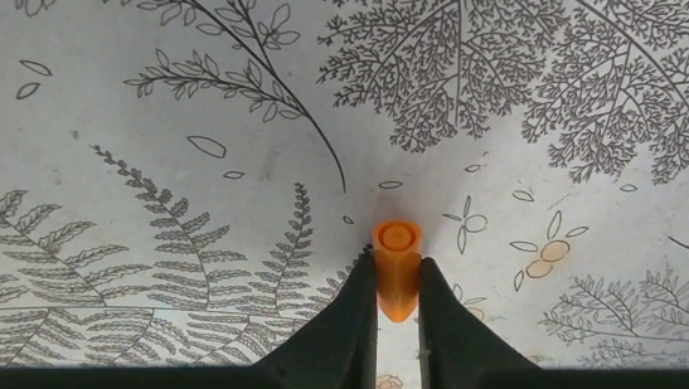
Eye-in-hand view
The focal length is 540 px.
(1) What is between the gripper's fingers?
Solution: a small orange plastic object
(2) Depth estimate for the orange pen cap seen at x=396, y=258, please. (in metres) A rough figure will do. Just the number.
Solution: 0.13
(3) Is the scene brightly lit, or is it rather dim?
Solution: The lighting is rather dim and grayish, though the printed leaf patterns are still easy to see.
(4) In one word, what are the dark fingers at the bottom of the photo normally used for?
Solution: gripping
